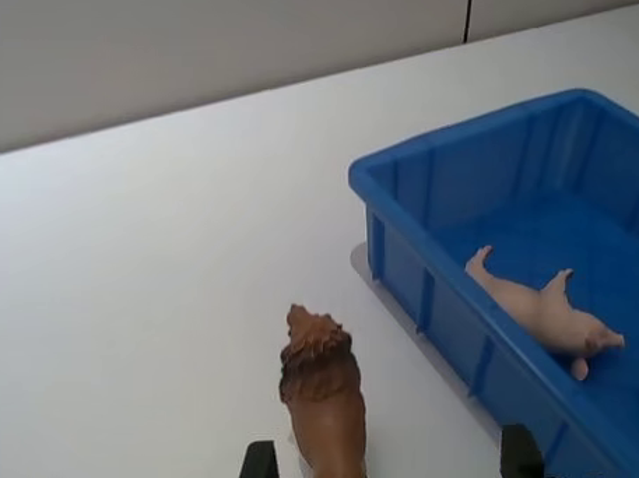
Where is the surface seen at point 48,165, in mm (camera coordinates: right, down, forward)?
(-207, -56, 440)

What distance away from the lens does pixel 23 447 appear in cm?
26.4

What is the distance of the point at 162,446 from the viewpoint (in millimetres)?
260

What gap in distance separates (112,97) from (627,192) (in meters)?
0.399

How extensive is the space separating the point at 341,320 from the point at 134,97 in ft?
0.952

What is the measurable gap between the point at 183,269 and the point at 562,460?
23.9 centimetres

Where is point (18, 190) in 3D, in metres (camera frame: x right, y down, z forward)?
(-0.217, -0.034, 0.417)

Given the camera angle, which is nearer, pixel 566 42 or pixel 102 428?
pixel 102 428

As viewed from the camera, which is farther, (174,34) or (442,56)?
(442,56)

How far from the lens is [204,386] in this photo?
284mm

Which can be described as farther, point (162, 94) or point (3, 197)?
point (162, 94)

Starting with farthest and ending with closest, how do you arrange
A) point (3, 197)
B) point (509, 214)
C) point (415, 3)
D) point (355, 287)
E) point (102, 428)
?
point (415, 3) > point (3, 197) > point (509, 214) > point (355, 287) > point (102, 428)

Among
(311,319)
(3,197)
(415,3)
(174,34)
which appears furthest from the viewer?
(415,3)

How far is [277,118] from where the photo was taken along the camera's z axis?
475 mm

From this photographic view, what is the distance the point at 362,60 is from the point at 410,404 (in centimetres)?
37.7

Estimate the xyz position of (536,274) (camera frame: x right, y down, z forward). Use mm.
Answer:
(130, 21, 322)

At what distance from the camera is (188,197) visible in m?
0.401

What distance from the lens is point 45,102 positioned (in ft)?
1.494

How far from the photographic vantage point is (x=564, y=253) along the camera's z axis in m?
0.333

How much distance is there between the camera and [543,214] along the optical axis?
36.0 centimetres

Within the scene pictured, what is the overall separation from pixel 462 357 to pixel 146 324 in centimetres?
17.6

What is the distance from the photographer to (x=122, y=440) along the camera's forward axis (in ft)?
0.866

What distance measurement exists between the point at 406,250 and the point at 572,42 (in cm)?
42.2
